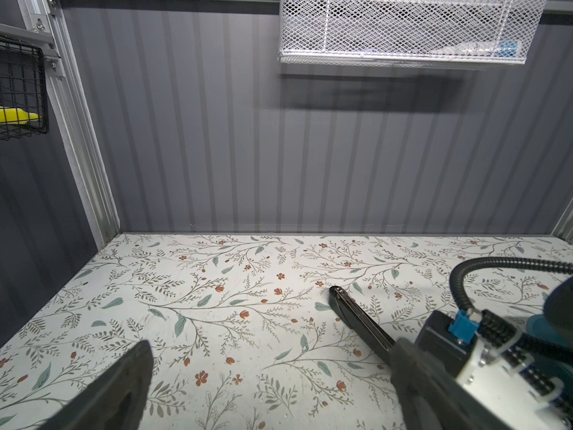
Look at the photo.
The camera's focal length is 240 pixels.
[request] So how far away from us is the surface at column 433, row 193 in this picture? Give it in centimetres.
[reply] 63.5 cm
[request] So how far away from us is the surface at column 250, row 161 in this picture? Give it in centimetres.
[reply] 56.8 cm
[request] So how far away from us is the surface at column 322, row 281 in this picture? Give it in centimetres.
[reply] 46.5 cm
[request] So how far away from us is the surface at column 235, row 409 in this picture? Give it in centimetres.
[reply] 27.2 cm
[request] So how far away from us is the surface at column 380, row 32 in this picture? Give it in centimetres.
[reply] 38.0 cm
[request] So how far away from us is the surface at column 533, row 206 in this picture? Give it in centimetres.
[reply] 67.0 cm
